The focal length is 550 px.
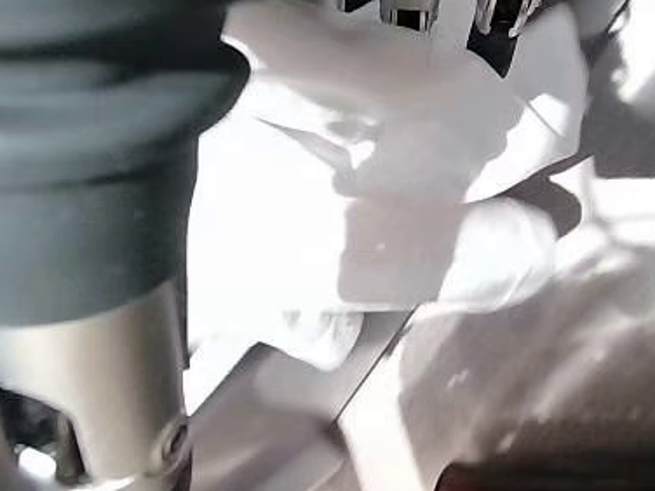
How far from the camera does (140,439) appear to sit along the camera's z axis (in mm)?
81

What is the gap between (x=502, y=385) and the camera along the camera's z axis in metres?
0.484

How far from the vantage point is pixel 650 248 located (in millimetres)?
398

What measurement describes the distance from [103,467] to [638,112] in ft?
1.405

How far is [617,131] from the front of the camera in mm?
408

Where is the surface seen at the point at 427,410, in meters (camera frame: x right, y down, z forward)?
(0.099, 0.162, 0.544)

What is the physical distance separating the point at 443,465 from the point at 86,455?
508mm

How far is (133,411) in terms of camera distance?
0.258 feet

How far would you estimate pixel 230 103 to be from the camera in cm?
6.8

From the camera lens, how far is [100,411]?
0.076 m

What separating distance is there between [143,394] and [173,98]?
0.042 meters

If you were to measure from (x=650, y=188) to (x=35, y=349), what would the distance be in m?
0.425

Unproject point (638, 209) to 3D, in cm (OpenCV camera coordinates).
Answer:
(22.8, -2.6, 40.2)

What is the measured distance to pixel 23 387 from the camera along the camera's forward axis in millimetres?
73

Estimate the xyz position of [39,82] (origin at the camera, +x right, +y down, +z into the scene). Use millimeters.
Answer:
(-28, -16, 54)

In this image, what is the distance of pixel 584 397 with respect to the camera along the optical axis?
437 millimetres
